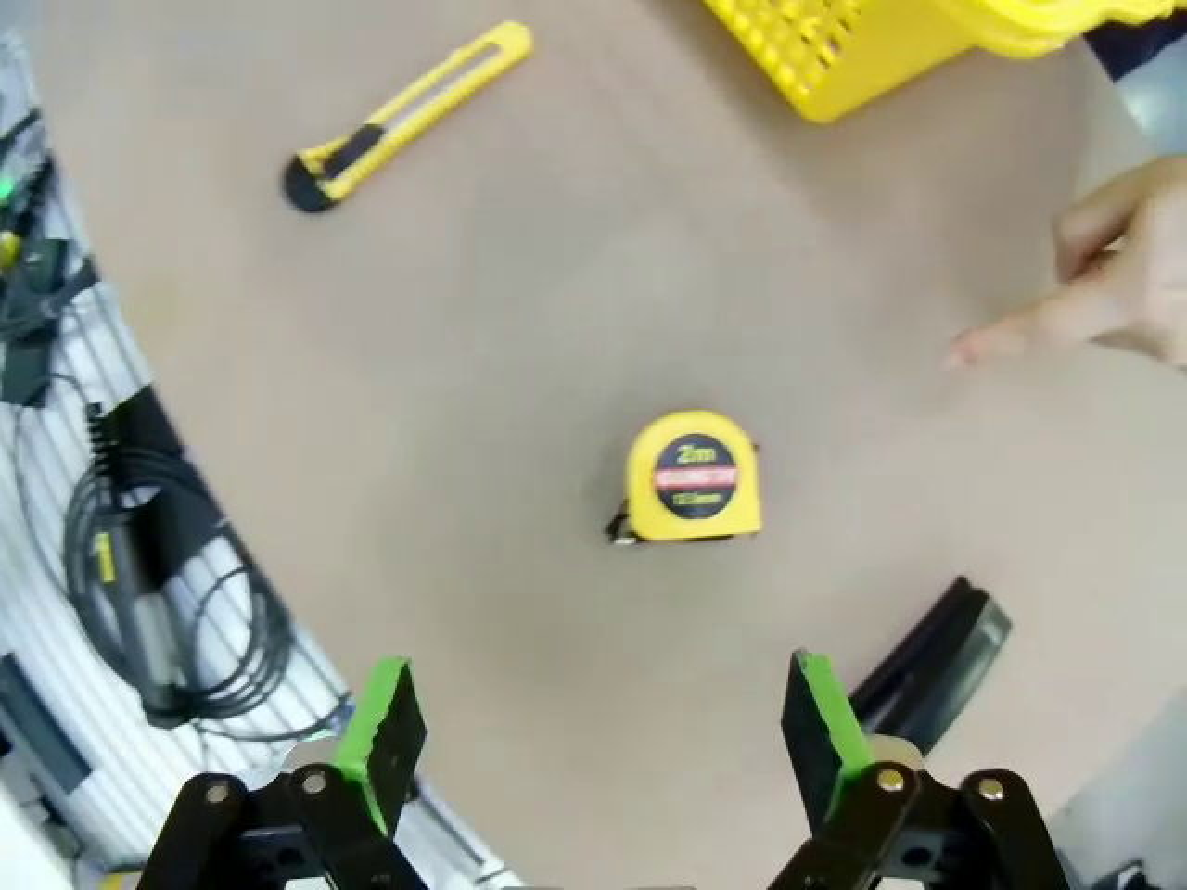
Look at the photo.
If an object at the centre and the basket located at <835, 54> were listed from right to left, would the basket located at <835, 54> be listed before or after the centre object? Format: JSON
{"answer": "before"}

Hit the basket located at <835, 54> from its left side, as seen in the image: would it move toward the picture's middle? Format: JSON
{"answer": "no"}

